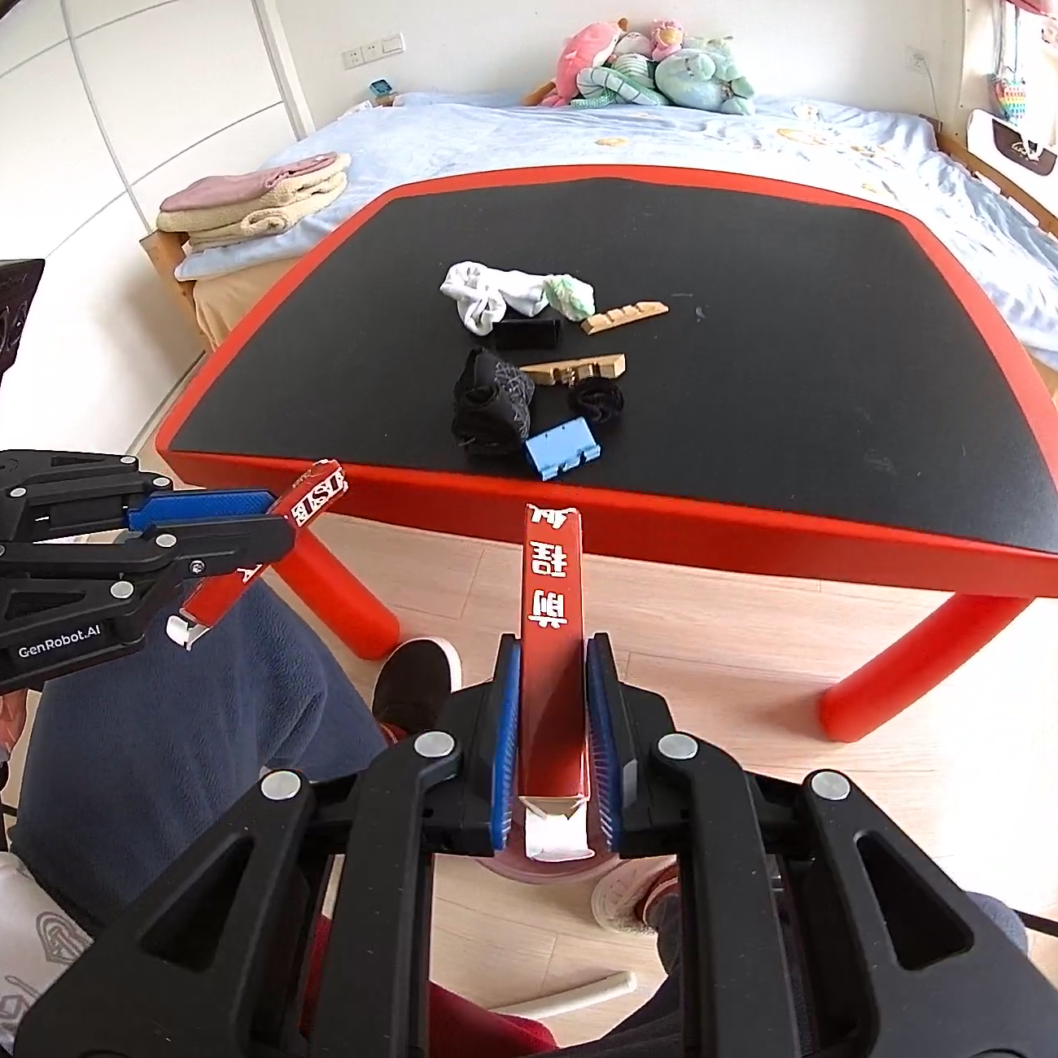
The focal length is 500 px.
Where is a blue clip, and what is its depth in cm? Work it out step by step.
Position in the image: (561, 447)
Endpoints: (528, 464), (593, 435)
Size in pixels = sqrt((593 - 528)**2 + (464 - 435)**2) = 71 px
True size ~ 3.5 cm
Depth = focal length * true size / size in pixels = 500 * 3.5 / 71 = 24.6 cm
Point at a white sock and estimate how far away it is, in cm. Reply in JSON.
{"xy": [491, 287], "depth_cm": 29.8}
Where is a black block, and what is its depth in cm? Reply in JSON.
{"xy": [527, 331], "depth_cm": 29.5}
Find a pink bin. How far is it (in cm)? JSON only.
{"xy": [550, 874], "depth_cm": 35.1}
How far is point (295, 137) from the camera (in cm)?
136.0
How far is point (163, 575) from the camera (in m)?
0.110
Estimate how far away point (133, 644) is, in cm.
9.4
